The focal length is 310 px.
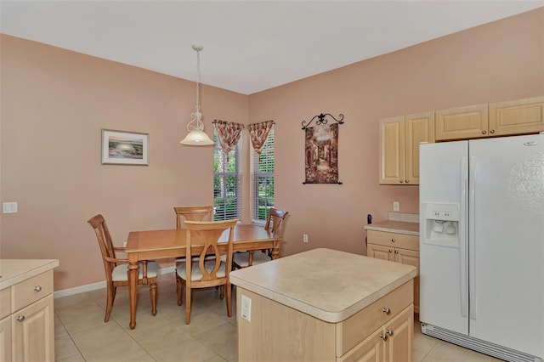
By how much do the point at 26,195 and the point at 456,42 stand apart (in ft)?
16.0

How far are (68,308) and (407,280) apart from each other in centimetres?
343

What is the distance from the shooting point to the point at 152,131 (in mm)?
4340

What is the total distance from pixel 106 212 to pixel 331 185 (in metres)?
3.00

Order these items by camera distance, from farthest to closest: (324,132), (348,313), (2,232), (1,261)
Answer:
(324,132), (2,232), (1,261), (348,313)

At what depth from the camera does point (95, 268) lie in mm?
3848

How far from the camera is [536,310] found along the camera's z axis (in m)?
2.17

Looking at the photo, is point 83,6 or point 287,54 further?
point 287,54

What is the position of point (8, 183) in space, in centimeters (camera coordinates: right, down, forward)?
(-279, 3, 325)

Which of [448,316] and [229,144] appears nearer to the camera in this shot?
[448,316]

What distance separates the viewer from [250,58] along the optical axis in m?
3.86

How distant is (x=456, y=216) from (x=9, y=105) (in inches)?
177

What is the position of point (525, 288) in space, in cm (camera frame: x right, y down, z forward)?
(183, 77, 221)

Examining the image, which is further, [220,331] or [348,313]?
[220,331]

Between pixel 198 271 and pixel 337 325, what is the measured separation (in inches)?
85.1

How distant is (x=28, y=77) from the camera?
11.1ft

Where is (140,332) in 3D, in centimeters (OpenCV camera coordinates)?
(-118, 136, 275)

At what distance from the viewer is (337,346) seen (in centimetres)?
116

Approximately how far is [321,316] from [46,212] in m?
3.61

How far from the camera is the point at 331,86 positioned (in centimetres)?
431

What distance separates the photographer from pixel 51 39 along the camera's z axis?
11.0ft

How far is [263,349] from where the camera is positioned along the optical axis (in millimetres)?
1401

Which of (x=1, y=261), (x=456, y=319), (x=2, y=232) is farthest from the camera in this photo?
(x=2, y=232)
